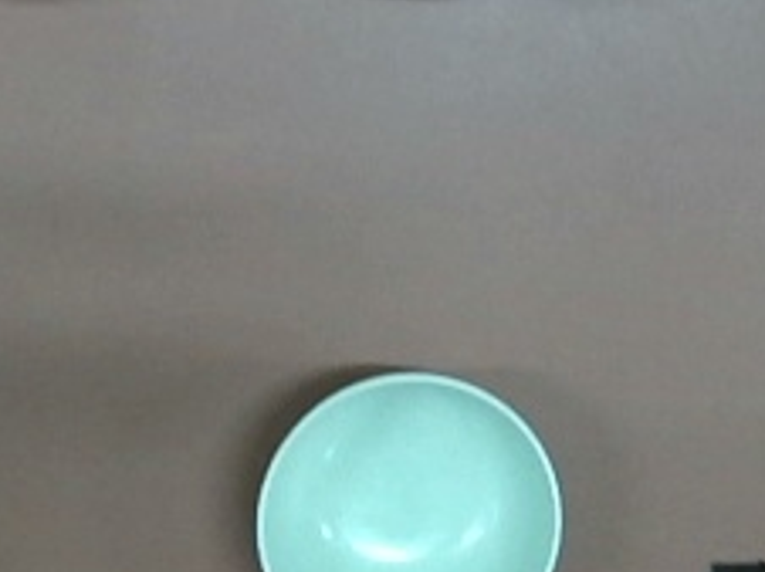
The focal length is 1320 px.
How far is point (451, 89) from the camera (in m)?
0.623
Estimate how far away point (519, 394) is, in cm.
63.3
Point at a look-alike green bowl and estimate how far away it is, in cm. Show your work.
Pixel: (407, 526)
Edges: (255, 524), (563, 524)
Apparent size = 563 − 255 = 308 px
Actual size ≈ 14.2 cm
Distance from the camera = focal length × actual size ÷ apparent size = 1320 × 14.2 ÷ 308 = 60.9 cm
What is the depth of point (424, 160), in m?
0.624
